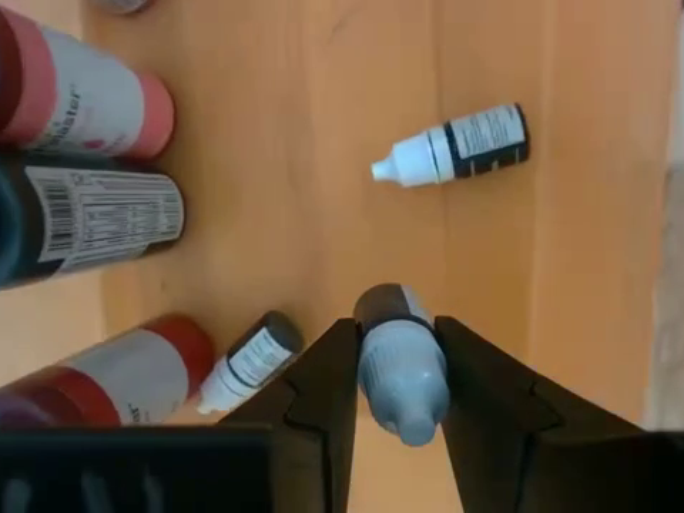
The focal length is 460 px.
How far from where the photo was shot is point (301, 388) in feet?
0.232

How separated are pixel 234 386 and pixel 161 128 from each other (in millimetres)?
95

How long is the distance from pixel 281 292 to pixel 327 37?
3.66 inches

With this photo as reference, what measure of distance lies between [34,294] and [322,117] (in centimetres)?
14.4

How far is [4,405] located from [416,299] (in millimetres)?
108

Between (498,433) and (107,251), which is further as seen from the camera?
(107,251)

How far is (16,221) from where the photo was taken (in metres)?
0.106

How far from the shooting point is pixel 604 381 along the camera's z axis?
6.17 inches

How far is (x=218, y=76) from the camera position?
0.171m

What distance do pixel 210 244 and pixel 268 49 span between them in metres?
0.075

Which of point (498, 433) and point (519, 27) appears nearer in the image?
point (498, 433)

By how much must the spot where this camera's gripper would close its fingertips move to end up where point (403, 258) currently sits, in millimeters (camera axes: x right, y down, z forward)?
(8, -19, 56)

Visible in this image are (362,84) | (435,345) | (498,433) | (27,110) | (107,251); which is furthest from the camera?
(362,84)

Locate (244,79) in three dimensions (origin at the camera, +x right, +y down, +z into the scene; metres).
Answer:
(-0.035, -0.064, 0.169)

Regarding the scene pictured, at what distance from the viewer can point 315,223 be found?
170 mm

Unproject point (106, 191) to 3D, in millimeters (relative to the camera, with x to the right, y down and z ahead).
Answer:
(-67, -19, 134)

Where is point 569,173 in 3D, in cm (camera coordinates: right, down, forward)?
(7.6, -2.8, 15.0)

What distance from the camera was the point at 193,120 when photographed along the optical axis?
0.574 feet

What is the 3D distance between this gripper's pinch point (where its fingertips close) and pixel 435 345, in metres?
0.020

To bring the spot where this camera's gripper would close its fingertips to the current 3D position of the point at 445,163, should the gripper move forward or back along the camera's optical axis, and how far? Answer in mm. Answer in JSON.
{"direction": "forward", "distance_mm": 31}

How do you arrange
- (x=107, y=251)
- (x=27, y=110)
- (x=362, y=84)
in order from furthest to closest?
1. (x=362, y=84)
2. (x=107, y=251)
3. (x=27, y=110)

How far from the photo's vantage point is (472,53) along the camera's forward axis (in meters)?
0.152

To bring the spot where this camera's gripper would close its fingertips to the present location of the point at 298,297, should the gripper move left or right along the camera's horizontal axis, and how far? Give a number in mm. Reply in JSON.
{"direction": "left", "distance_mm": 30}

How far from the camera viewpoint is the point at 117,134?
5.71 inches

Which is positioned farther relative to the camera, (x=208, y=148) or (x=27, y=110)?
(x=208, y=148)

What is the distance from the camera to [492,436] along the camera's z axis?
0.224 ft

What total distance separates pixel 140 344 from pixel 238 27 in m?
0.117
